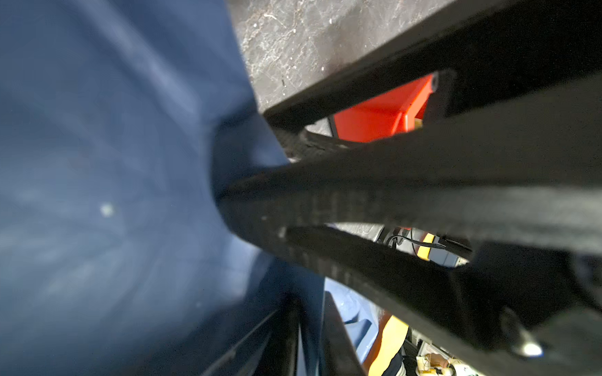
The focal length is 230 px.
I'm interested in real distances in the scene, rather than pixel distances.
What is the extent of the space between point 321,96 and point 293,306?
0.068 m

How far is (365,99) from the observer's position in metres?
0.062

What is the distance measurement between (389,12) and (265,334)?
27.2 centimetres

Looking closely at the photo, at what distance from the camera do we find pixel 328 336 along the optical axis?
7.1cm

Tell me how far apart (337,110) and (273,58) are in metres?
0.099

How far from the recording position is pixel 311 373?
77 millimetres

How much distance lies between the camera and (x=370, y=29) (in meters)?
0.206

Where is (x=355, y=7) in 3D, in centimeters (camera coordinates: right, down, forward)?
(4.5, -13.9, 18.2)

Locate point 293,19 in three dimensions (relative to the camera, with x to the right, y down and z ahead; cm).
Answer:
(-0.4, -10.2, 14.4)

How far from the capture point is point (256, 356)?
0.091 metres

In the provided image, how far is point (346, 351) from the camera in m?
0.065

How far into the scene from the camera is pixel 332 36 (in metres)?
0.173

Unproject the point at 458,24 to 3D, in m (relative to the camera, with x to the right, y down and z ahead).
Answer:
(0.036, -0.035, 0.050)

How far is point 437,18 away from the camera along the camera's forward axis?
52 millimetres

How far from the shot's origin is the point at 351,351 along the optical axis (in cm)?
6.6

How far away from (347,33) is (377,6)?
0.051m

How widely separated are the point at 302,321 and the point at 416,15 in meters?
0.327
